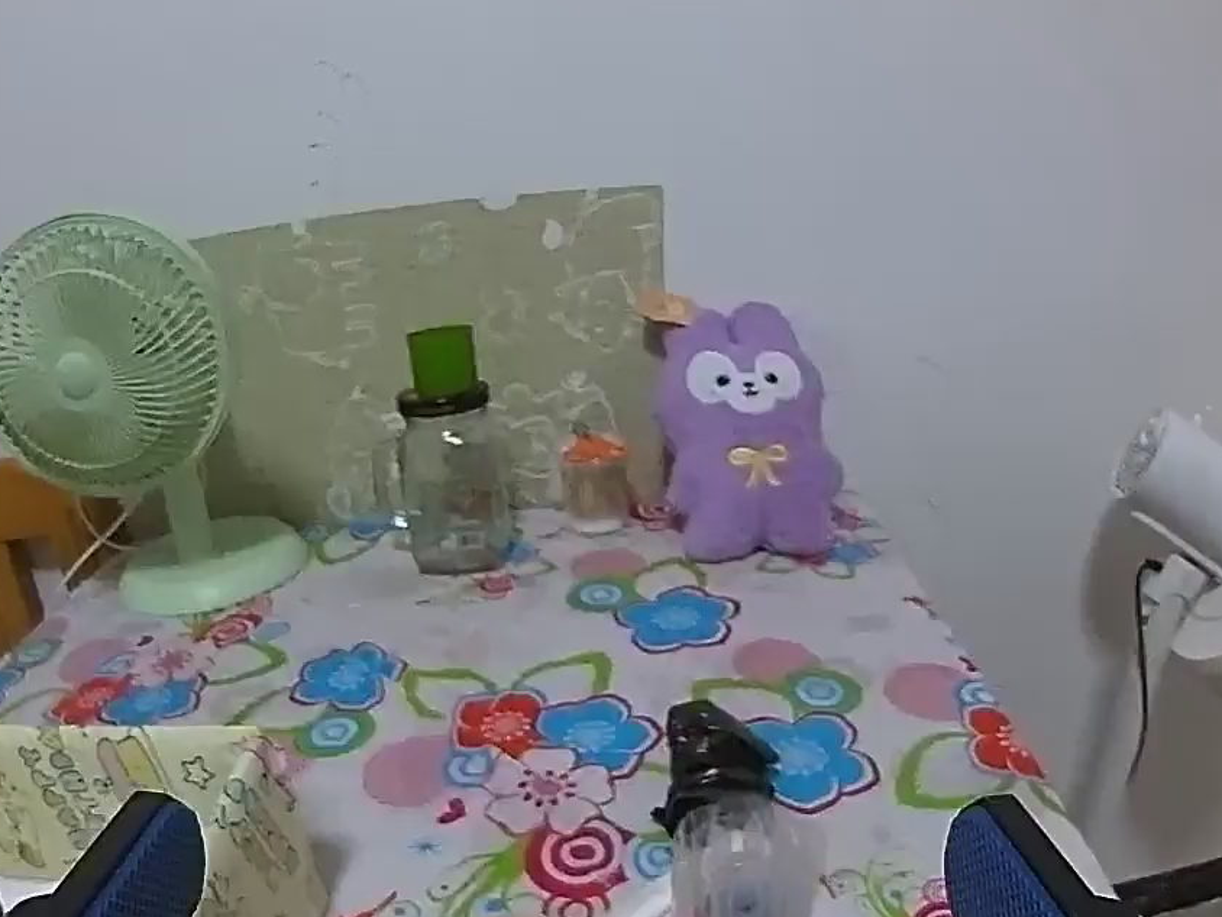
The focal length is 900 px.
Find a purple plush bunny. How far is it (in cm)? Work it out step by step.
Position in the image: (737, 400)
Endpoints: (670, 446), (820, 423)
Apparent size = sqrt((820 - 670)**2 + (446 - 423)**2) = 152 px
True size ~ 12.2 cm
Distance from the camera = focal length * true size / apparent size = 900 * 12.2 / 152 = 72.2 cm
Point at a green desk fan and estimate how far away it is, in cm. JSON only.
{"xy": [102, 367], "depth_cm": 55.1}
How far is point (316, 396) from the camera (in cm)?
80.0
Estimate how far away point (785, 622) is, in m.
0.583
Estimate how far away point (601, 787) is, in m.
0.443
